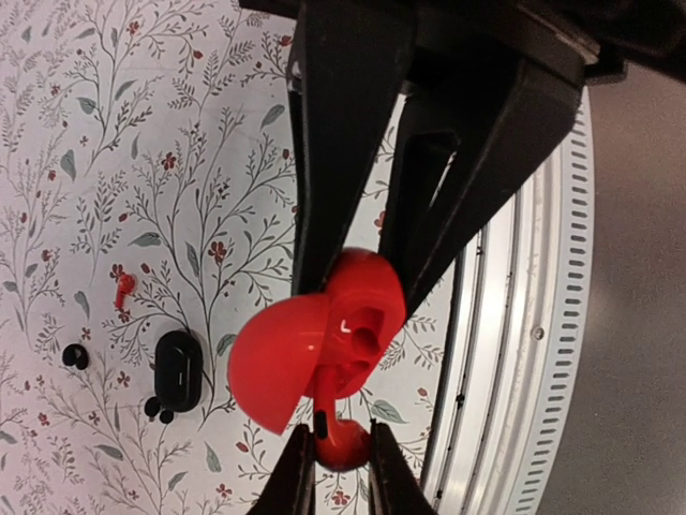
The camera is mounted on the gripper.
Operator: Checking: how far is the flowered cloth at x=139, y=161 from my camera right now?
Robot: About 27.5 cm.
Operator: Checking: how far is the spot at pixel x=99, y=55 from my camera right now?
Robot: About 27.8 cm.
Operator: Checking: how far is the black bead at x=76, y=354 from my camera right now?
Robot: About 26.4 cm.
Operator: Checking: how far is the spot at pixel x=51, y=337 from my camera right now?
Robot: About 27.0 cm.
